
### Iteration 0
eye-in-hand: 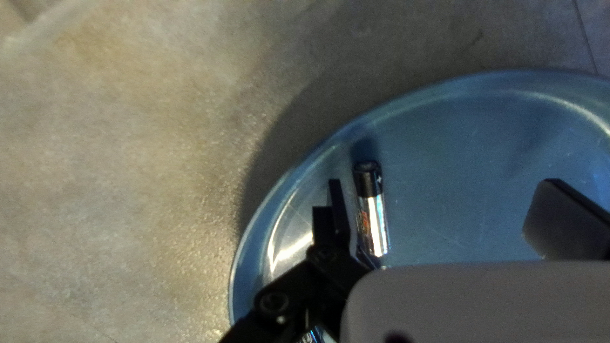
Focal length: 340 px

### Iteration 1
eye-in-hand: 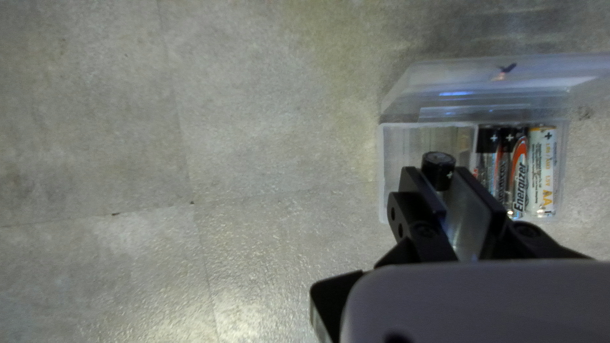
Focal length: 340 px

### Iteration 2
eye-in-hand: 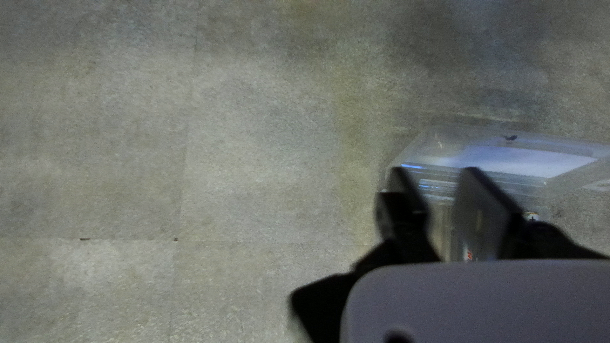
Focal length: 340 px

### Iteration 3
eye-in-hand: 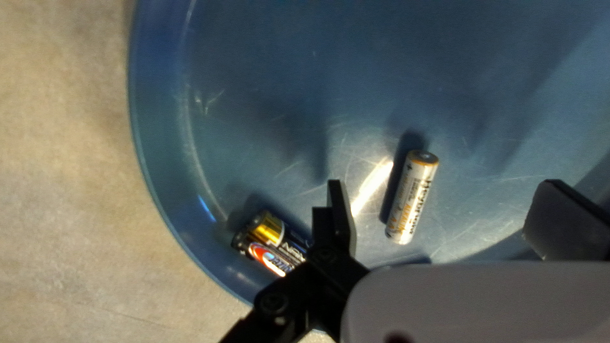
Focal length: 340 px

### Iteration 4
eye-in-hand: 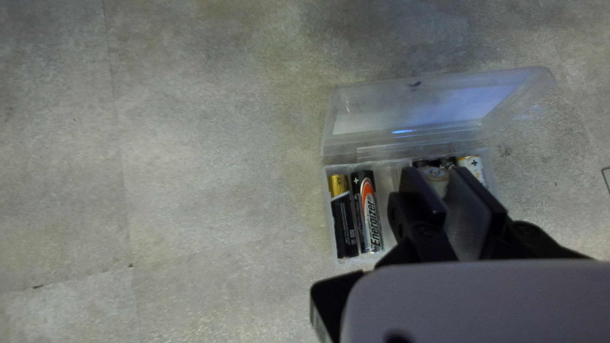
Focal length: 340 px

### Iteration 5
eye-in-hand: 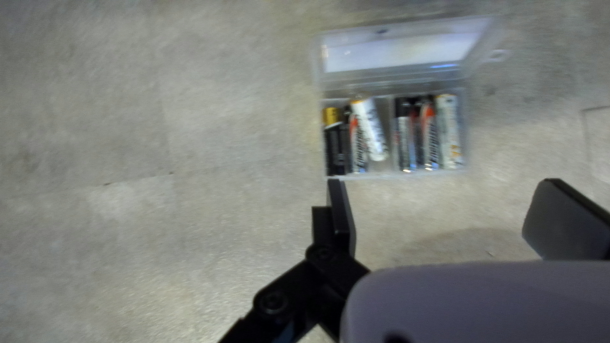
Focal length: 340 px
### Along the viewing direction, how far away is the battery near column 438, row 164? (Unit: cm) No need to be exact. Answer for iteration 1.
15 cm

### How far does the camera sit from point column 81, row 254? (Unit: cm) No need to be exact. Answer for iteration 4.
20 cm

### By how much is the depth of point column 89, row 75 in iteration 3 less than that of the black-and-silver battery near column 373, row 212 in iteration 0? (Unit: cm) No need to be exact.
3 cm

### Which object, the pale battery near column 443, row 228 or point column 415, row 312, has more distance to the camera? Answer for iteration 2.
The pale battery near column 443, row 228

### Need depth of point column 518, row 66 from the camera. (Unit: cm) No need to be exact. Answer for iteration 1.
12 cm

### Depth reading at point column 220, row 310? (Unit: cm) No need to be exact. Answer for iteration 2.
20 cm

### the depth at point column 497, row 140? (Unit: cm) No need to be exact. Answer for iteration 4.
22 cm

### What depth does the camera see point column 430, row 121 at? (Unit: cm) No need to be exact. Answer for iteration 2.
23 cm

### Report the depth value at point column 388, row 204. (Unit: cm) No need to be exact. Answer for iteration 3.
18 cm

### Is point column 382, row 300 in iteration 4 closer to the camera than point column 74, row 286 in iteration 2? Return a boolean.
True

